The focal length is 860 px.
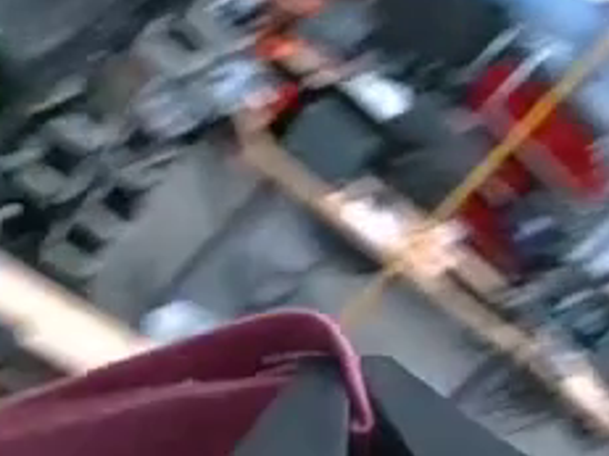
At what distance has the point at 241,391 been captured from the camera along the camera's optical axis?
108 millimetres

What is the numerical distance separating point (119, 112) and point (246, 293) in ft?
3.587

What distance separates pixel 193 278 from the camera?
2.888 metres

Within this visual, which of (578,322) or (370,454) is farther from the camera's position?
(578,322)

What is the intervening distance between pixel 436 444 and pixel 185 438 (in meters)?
0.042

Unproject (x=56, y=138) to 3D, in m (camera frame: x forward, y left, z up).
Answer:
(2.263, 0.669, 0.240)

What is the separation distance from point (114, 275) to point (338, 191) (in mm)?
900

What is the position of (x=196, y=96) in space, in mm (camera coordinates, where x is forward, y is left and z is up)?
(2208, 284, 341)

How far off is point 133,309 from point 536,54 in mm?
2433

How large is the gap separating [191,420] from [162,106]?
7.148 feet

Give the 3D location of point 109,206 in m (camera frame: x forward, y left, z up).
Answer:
(2.353, 0.547, 0.058)

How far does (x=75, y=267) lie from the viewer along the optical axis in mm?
2409

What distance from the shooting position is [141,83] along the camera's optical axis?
7.304ft

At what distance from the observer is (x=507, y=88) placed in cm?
423.1

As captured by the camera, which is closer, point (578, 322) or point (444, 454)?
point (444, 454)

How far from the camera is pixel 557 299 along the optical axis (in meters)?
4.752

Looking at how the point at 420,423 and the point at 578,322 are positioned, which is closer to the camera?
the point at 420,423

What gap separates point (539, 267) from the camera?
4686 mm

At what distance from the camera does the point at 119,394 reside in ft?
0.378

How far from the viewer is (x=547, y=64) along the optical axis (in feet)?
13.780

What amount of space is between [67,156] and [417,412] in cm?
229.9
